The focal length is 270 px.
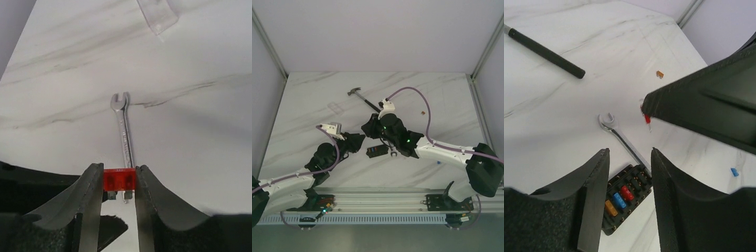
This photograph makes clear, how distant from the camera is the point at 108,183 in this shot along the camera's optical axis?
13.9cm

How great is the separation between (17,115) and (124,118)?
0.26 meters

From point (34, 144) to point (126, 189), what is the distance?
1.184 ft

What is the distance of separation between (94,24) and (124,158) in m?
0.25

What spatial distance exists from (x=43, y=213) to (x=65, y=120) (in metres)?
0.37

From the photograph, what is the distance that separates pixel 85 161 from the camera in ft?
1.28

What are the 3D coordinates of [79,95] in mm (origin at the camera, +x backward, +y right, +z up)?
(-435, -77, 50)

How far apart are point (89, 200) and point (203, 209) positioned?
8.84 inches

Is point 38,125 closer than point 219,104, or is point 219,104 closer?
point 219,104

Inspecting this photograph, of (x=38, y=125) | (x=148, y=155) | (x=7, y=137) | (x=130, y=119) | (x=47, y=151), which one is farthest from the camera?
(x=7, y=137)

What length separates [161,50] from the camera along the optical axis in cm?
37.0

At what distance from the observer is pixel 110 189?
13.9 centimetres

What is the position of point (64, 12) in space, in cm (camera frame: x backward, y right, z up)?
(-52.3, -12.0, 22.1)

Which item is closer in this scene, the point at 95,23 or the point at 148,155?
the point at 148,155

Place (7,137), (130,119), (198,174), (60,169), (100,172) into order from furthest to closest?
(7,137)
(60,169)
(130,119)
(198,174)
(100,172)

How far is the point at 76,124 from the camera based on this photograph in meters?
0.42

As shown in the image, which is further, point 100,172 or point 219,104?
point 219,104

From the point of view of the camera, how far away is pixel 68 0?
0.53 meters

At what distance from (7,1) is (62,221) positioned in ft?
2.08

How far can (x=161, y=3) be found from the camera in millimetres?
392

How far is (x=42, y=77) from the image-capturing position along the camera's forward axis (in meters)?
0.50

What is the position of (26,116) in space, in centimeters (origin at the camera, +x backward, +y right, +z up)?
(-50.0, -18.8, 1.8)

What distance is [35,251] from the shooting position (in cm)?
4.5
